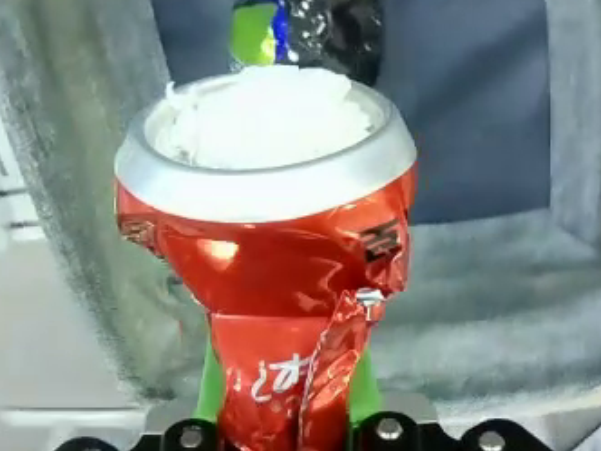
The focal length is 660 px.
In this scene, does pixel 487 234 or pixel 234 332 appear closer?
pixel 234 332

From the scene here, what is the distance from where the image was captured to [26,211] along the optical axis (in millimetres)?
486

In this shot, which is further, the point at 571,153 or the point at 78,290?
the point at 571,153

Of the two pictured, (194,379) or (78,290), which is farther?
(194,379)

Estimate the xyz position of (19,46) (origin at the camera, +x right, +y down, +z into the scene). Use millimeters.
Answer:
(-93, -59, 197)

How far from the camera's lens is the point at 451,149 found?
0.276 meters

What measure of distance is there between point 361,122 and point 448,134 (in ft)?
0.566

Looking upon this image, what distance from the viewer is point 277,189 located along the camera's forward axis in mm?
98

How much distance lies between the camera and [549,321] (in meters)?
0.262

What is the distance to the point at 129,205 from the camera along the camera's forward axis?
105 mm

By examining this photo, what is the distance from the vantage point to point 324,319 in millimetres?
104

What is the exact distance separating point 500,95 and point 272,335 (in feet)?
0.636

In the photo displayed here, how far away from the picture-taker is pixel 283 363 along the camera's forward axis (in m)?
0.104

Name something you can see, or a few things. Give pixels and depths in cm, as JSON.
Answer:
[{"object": "basket", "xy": [596, 104], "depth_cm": 25.7}, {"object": "red can", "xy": [270, 220], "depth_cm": 9.8}]

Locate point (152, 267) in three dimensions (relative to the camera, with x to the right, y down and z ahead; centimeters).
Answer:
(-6.9, 2.0, 30.3)

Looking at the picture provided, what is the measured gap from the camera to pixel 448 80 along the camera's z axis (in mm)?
261

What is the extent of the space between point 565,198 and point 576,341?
0.211ft

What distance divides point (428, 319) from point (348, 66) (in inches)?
4.71
